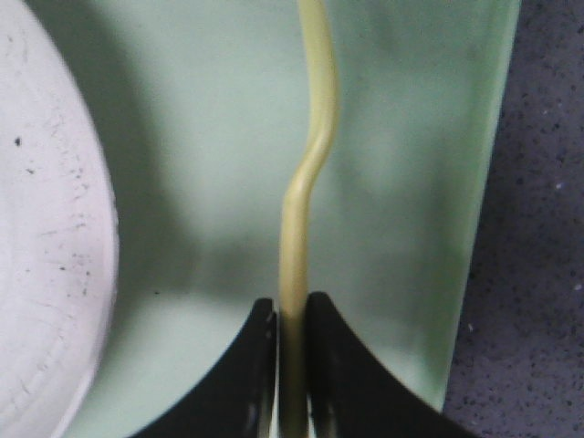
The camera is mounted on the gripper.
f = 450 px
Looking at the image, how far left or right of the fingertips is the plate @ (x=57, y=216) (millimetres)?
left 76 millimetres
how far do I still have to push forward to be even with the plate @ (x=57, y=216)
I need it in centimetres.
3.5 centimetres
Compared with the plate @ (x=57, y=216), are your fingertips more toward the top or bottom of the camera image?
bottom
